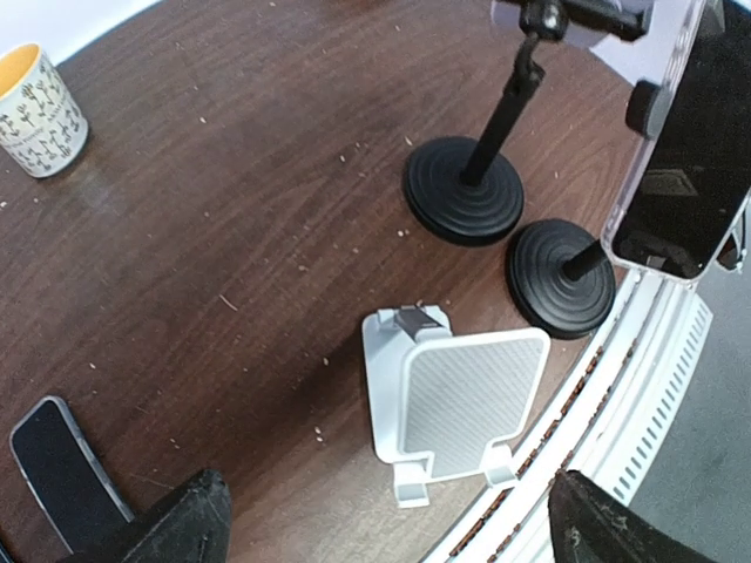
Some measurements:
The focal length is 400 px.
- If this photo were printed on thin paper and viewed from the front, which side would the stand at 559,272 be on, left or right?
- right
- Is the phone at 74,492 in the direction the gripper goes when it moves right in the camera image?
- no
